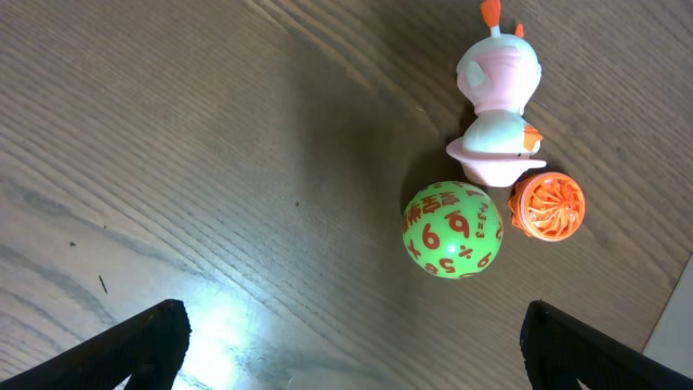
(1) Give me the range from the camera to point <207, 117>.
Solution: 254 millimetres
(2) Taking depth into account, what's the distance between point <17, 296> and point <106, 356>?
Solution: 248 millimetres
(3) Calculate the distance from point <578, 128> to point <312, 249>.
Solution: 242 millimetres
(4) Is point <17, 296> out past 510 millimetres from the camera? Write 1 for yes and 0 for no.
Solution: 0
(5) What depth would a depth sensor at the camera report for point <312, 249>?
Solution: 263 millimetres
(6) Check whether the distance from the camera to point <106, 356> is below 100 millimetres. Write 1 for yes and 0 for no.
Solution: 1
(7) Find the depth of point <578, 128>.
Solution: 292 millimetres
